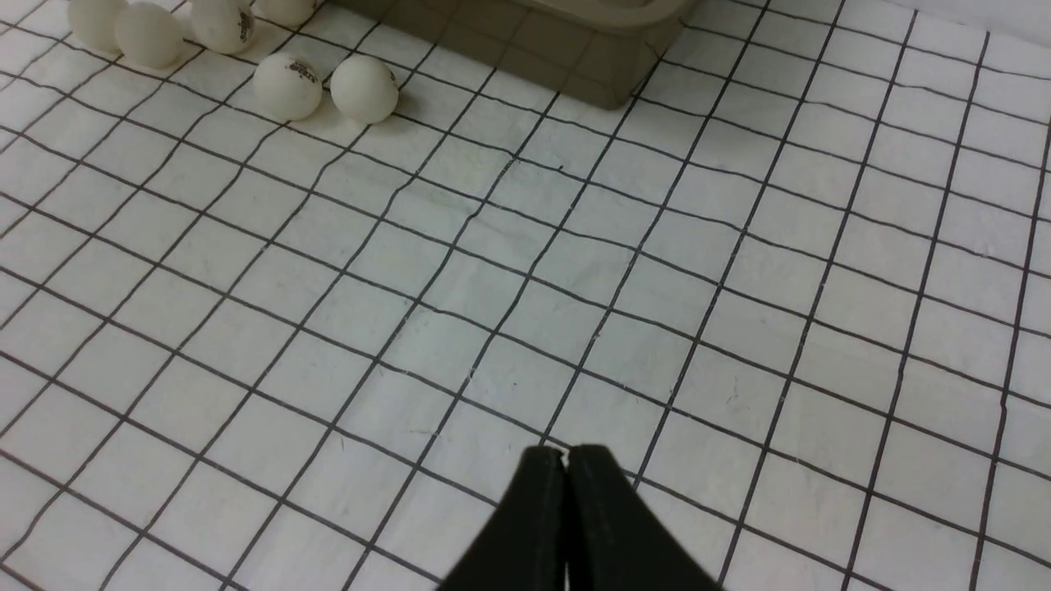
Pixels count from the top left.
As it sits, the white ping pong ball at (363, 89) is 38 mm tall.
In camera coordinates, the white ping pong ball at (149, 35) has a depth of 503 mm.
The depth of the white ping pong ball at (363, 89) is 457 mm.
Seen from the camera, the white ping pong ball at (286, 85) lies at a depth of 459 mm.
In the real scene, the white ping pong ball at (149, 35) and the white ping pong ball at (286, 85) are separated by 125 mm, point to point.
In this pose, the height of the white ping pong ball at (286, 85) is 39 mm.
